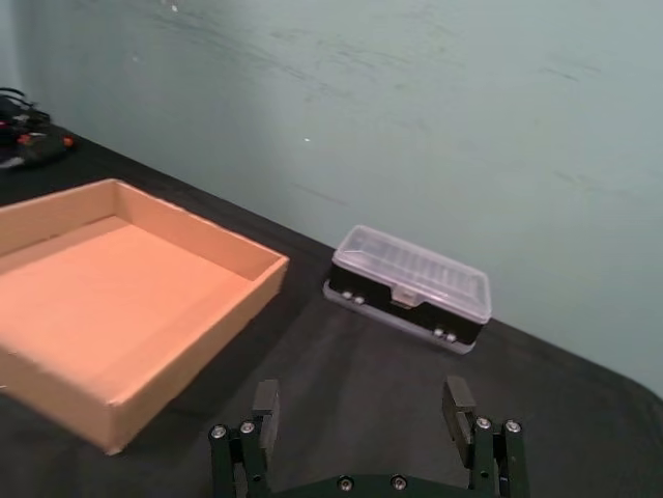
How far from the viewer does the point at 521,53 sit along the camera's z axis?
0.585 meters

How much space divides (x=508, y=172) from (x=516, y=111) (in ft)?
0.306

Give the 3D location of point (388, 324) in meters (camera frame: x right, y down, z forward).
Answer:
(0.057, 0.073, 0.399)

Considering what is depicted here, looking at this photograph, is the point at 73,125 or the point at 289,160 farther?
the point at 73,125

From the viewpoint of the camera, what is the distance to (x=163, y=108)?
843 millimetres

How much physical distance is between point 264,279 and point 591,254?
1.859 ft

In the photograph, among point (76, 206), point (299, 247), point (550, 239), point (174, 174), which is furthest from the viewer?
point (174, 174)

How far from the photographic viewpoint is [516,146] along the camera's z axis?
2.074 feet

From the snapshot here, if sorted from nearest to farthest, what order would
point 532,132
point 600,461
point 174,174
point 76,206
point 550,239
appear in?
point 600,461 < point 76,206 < point 532,132 < point 550,239 < point 174,174

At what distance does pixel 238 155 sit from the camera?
0.819 m

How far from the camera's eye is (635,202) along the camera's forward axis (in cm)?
60.1

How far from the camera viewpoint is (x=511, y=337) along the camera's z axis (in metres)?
0.442

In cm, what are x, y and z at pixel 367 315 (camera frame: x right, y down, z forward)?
(3.6, 6.5, 40.1)

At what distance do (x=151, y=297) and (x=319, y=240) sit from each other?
1.671 feet

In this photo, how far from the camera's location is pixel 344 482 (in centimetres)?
10.4

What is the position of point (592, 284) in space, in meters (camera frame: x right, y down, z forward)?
(0.430, 0.057, 0.665)

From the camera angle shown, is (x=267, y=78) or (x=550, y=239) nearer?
(x=550, y=239)

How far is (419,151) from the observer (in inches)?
27.13

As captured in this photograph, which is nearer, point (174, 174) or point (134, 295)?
point (134, 295)

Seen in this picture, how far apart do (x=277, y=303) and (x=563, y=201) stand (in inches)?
19.81

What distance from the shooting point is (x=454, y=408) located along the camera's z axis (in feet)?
0.479

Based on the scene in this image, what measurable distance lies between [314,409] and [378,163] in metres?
0.517

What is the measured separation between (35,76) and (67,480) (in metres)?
1.052
